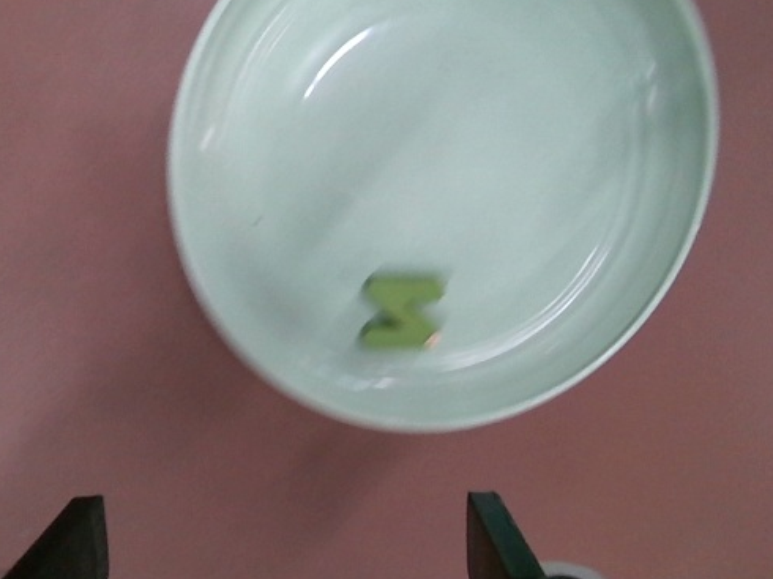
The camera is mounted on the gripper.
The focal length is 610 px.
Prompt: Left or right: which way must the jaws travel to line up with the pale green plate at pixel (x=458, y=90)?
Response: right

Prompt: In the camera on the hand, the pale green plate at pixel (x=458, y=90) is how much up or down from the gripper center line? (in inches)
Response: up by 4.9 in

Prompt: With 8 in more along my pointing direction, would I still be short of the pale green plate at pixel (x=458, y=90)? Answer yes or no.
Response: no

